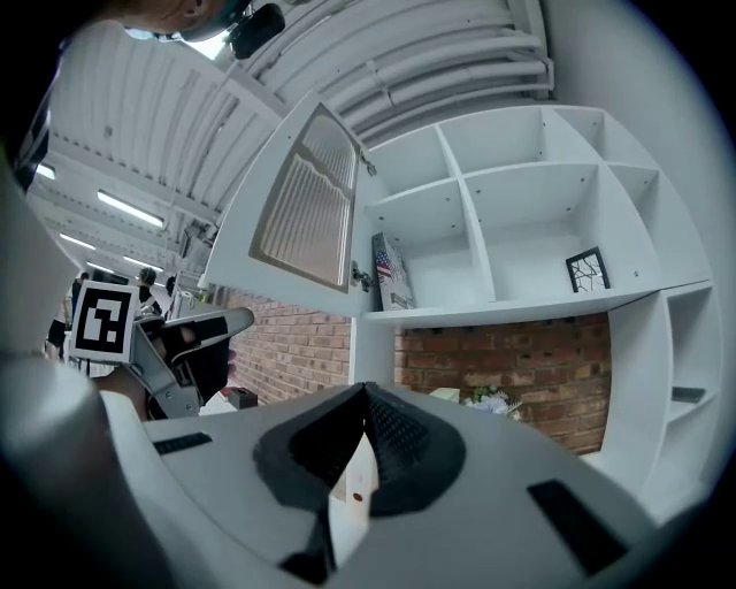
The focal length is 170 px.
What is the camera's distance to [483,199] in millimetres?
382

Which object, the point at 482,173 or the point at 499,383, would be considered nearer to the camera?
the point at 482,173

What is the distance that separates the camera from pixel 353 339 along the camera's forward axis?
386 millimetres

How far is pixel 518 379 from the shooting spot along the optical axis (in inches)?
15.71

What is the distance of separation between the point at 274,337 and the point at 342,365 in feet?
1.94

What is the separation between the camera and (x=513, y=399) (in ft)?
1.27

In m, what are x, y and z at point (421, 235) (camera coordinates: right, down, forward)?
(0.184, -0.211, 0.569)

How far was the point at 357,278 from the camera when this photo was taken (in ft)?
1.34

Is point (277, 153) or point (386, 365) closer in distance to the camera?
point (277, 153)

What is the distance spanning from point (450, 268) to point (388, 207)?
0.915ft

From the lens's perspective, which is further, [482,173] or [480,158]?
[480,158]

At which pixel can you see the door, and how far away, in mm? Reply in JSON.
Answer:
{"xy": [300, 206], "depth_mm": 285}

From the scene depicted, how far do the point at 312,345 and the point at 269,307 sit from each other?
1.808 ft

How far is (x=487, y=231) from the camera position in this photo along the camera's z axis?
49.4cm

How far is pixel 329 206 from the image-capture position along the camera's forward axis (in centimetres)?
35.2

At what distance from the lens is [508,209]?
0.40m

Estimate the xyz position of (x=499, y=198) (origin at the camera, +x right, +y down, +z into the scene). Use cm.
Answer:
(35.3, -26.2, 36.5)

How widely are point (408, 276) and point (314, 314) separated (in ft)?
1.79
